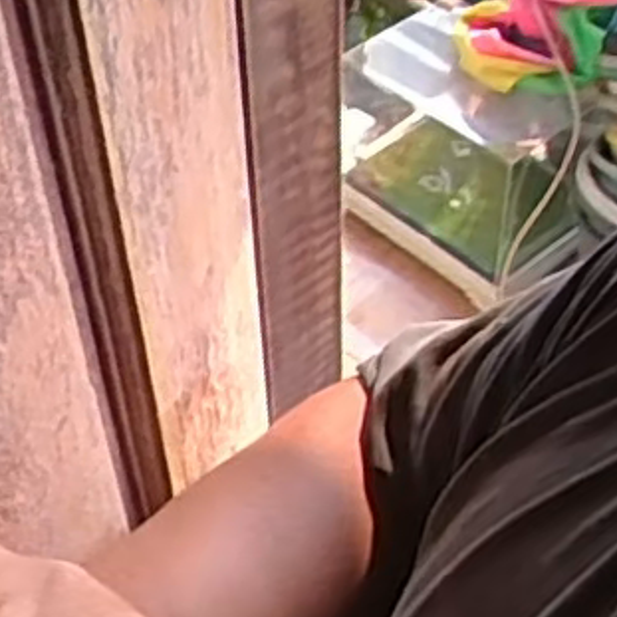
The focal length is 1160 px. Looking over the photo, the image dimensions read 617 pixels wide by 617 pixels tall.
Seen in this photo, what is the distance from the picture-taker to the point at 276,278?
597 mm

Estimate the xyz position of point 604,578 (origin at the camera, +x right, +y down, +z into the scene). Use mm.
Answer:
(67, 61, 269)

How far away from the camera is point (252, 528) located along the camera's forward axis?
0.430 meters

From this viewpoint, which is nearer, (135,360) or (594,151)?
(135,360)

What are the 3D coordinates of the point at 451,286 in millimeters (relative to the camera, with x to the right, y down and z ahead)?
(245, -38, 1998)

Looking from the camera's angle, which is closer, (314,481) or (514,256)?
(314,481)

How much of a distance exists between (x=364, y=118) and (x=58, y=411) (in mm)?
2217

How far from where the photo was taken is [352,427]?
462 millimetres

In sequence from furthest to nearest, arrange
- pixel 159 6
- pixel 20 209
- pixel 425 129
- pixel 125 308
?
pixel 425 129 → pixel 125 308 → pixel 159 6 → pixel 20 209

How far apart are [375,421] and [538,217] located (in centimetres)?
143.4

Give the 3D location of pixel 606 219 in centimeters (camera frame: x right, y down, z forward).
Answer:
(45.1, -13.6, 176.4)

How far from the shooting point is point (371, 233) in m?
1.975

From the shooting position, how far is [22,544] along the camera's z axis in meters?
0.374

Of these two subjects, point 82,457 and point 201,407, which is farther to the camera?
point 201,407

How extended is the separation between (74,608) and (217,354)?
0.226 metres

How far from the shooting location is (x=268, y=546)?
0.426m

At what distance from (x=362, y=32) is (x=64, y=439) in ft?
7.956

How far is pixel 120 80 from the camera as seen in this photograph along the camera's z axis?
13.45 inches

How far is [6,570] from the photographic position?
285 mm

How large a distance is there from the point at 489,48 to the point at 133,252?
1488 millimetres

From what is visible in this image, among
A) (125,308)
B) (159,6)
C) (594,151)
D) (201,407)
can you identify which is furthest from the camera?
(594,151)

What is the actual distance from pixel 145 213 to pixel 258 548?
0.130 m

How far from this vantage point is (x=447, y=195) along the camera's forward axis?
78.90 inches
